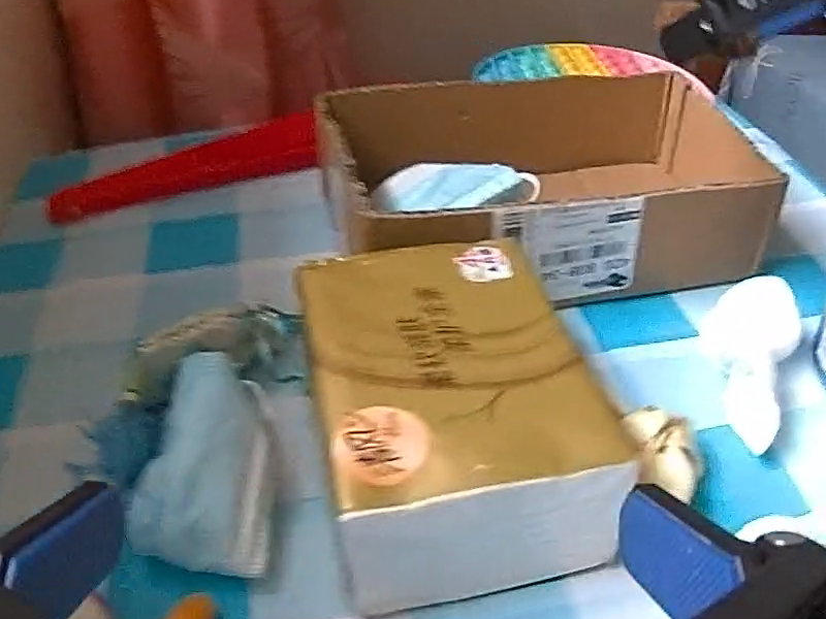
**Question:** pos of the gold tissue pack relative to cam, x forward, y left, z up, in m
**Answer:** (0.229, -0.033, -0.043)

